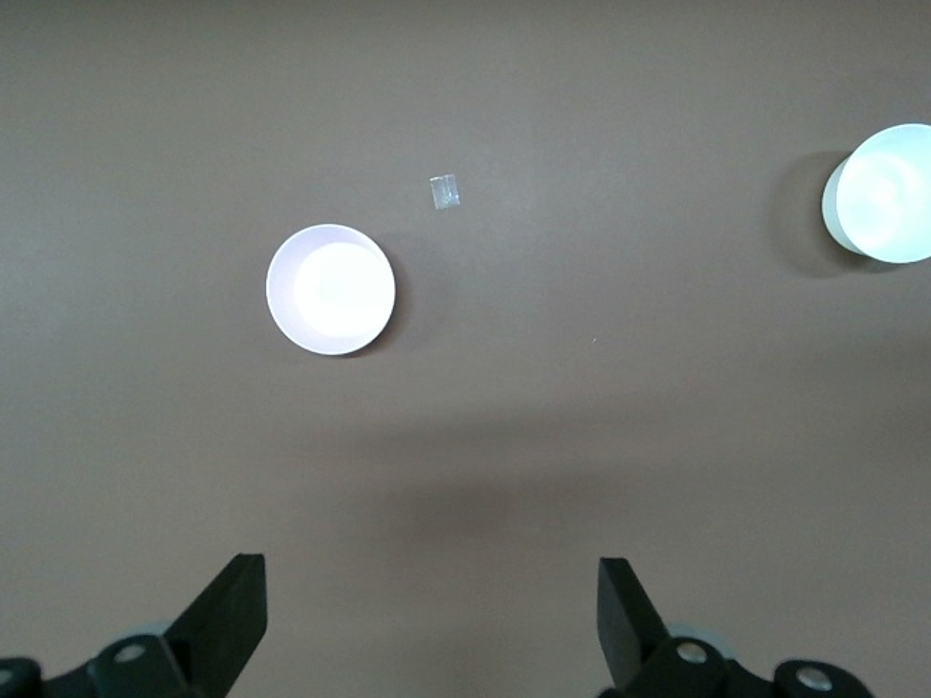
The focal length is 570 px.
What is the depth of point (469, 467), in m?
0.573
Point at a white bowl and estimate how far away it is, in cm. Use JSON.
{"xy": [883, 192], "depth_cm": 51.9}
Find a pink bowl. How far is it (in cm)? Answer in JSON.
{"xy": [330, 290], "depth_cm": 55.2}
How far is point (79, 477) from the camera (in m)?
0.589
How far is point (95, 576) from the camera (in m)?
0.603
